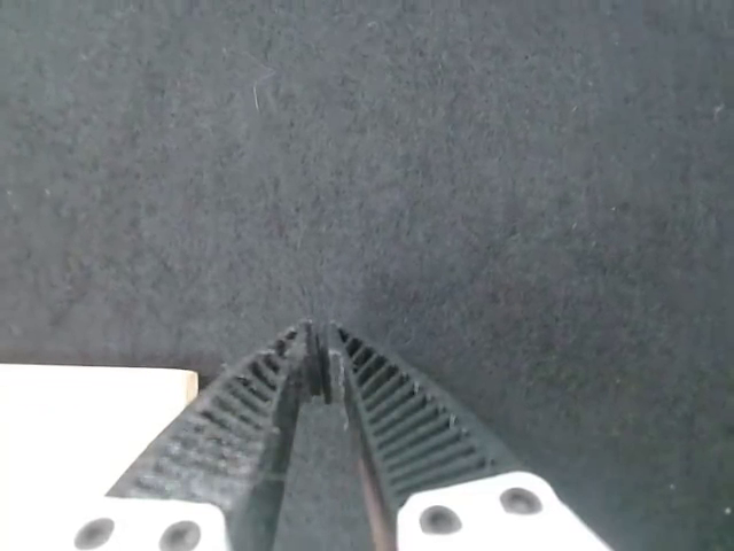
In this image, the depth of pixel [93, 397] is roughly 14.7 centimeters.
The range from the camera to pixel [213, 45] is 15.1 centimeters.
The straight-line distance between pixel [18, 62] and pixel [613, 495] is 20.8 centimeters.
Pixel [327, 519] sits 14.4 centimeters from the camera.
